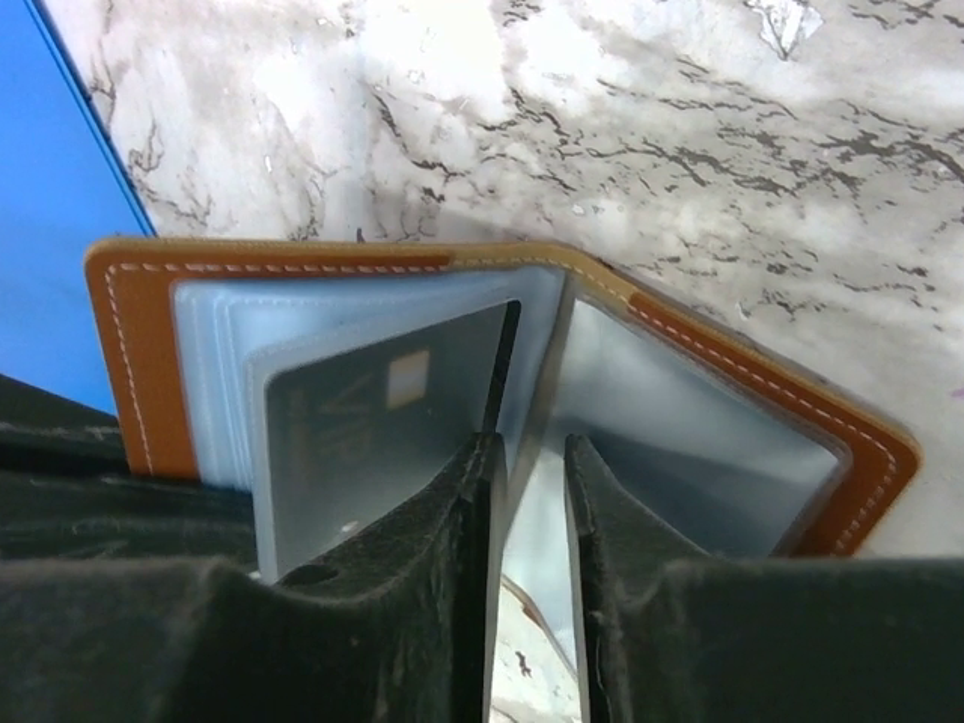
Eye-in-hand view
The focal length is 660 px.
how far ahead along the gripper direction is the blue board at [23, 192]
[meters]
0.148
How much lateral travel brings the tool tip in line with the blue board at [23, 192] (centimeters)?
left by 21.7
